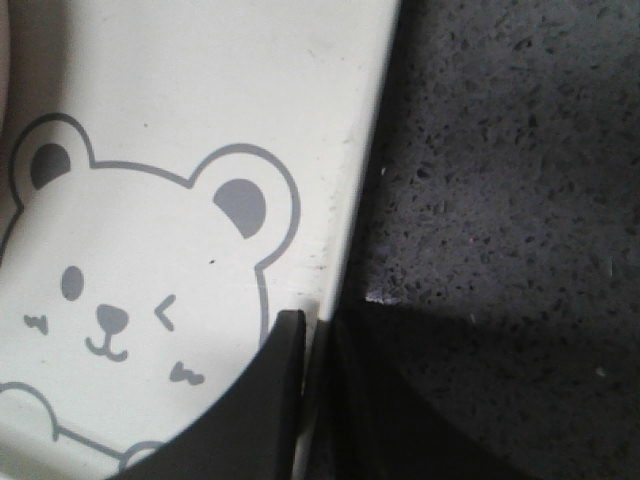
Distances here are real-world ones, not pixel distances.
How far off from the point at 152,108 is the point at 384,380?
102 mm

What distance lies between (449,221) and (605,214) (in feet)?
0.102

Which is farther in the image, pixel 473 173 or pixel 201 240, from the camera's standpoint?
pixel 201 240

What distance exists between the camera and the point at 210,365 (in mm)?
104

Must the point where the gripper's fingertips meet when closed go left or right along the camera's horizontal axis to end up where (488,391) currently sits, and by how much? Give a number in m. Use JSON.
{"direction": "right", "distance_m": 0.037}

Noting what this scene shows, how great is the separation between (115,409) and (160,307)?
0.035 meters

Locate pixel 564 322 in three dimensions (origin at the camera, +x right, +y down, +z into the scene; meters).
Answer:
(0.052, 0.021, 0.106)

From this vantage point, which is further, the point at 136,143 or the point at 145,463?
the point at 136,143

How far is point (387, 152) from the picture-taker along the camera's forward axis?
4.71 inches

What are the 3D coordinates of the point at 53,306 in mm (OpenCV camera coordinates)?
(-84, 26, 155)

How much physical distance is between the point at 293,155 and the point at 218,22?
0.140 ft

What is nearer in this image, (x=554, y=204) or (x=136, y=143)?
(x=554, y=204)

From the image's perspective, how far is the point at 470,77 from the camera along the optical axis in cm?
11.2

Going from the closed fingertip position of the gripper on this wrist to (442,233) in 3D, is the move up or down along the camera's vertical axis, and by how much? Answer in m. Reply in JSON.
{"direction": "up", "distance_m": 0.028}

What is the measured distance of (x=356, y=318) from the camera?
10.8 centimetres

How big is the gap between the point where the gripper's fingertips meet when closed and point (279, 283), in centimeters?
2.0

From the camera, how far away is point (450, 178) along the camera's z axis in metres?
0.114

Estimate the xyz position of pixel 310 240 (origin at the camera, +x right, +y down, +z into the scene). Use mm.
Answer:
(-3, 4, 127)

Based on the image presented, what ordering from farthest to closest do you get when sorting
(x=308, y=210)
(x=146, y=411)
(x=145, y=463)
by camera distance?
(x=308, y=210) > (x=146, y=411) > (x=145, y=463)

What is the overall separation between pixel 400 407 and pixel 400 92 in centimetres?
7.3

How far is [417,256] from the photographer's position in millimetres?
117

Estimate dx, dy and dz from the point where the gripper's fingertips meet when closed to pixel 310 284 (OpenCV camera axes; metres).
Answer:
(-0.003, -0.014, 0.008)

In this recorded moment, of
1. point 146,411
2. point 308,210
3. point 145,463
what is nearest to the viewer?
point 145,463

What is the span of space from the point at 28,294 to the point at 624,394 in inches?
6.52

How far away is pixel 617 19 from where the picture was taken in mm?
102

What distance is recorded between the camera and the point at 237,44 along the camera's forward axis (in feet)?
0.436

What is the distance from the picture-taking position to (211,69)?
136 mm
